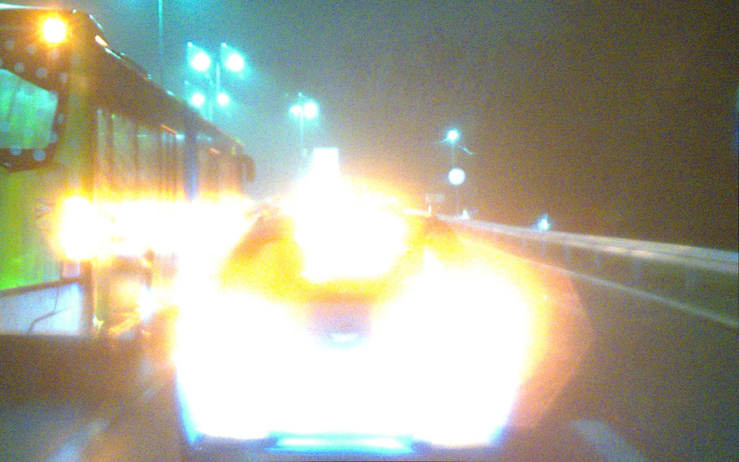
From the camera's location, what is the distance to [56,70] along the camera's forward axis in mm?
10526

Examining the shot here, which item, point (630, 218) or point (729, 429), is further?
point (630, 218)

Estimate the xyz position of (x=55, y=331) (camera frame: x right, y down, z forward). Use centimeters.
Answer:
(-248, 83, 1052)

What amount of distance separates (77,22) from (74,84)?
1.60 feet

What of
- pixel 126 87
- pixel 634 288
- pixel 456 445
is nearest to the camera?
pixel 456 445

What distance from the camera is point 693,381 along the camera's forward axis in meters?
11.8

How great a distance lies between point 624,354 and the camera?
1361 cm

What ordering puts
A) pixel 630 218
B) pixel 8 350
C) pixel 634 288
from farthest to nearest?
pixel 630 218, pixel 634 288, pixel 8 350

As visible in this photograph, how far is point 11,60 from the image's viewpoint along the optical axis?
34.4 feet

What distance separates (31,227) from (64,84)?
3.79 feet

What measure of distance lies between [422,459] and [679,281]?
2075cm

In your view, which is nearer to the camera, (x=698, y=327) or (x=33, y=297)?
(x=33, y=297)

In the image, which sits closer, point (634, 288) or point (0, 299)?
point (0, 299)

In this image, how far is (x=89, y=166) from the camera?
1051 cm

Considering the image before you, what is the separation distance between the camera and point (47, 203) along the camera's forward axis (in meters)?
10.5

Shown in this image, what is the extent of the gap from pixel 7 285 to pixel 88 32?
6.89ft

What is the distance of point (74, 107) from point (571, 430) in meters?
4.62

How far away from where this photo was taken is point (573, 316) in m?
17.9

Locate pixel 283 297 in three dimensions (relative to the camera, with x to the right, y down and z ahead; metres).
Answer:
(-0.40, 0.34, 6.34)

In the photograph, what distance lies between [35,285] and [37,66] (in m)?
1.73

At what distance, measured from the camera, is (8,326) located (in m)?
10.5

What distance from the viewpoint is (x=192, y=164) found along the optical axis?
57.6 ft

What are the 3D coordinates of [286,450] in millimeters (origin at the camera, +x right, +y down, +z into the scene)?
(-378, 1047, 6202)
